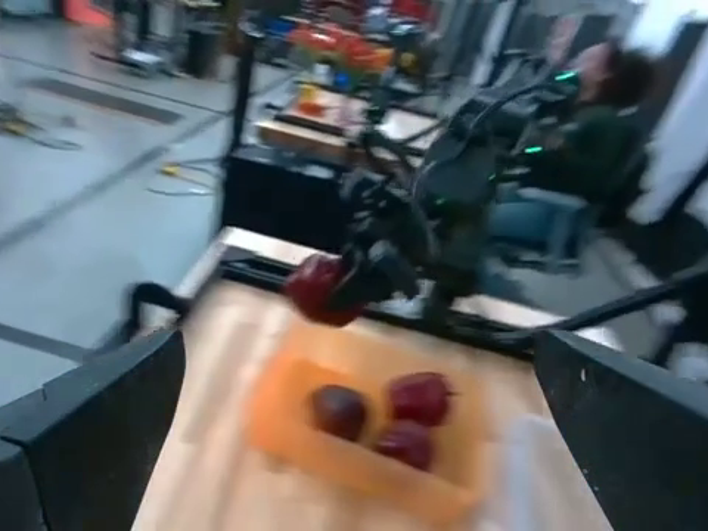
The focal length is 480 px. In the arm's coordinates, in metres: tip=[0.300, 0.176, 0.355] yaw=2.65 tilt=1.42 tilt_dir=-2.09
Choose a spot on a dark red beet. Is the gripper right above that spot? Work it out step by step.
Dark red beet: pixel (404, 443)
Going straight down, the gripper lands: below the picture
Gap right in the picture: about 0.126 m
Gap up in the picture: about 0.259 m
Picture right, in the arm's axes = (cos(yaw), sin(yaw)) = (cos(2.65), sin(2.65)) = (-0.882, 0.472)
Picture up, in the arm's axes = (-sin(yaw), cos(yaw)) = (-0.472, -0.882)
Move = gap right * picture right + gap up * picture up = 0.126 * (-0.882, 0.472) + 0.259 * (-0.472, -0.882) = (-0.233, -0.169) m
Goal = tip + move = (0.300, 0.176) + (-0.233, -0.169) = (0.067, 0.007) m
Length of the move = sqrt((-0.233)^2 + (-0.169)^2) = 0.288 m
Lined up (within 0.02 m)? 0.288 >= 0.02, so no
